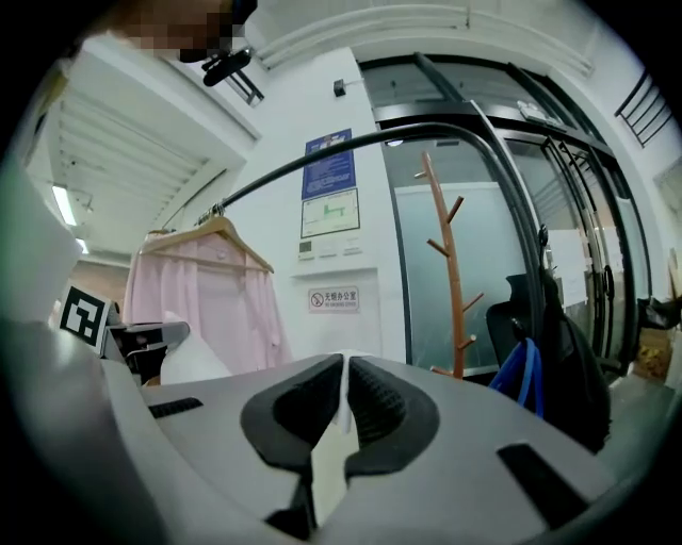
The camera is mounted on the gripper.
Which has more distance from the camera: point (348, 197) or the wooden coat stand at pixel (455, 284)? Answer: Point (348, 197) is further.
Estimate the camera's range to point (308, 262). In millimetres, please. A rough figure will do. Answer: The camera is 742 mm from point (308, 262).
Depth to point (318, 175), please. In millimetres, please. A rough figure will do. Answer: 788 mm, roughly.
please estimate depth for point (253, 268)
In millimetres, please. A rough figure will do. Answer: I'd estimate 530 mm.
Tell me how far into the scene point (285, 154) sits, measured from the camera. In millimetres, please. A rough figure will do. Answer: Around 915 mm.
Which is the more faraway one, point (461, 154) or point (196, 234)? Answer: Point (461, 154), it's more distant.
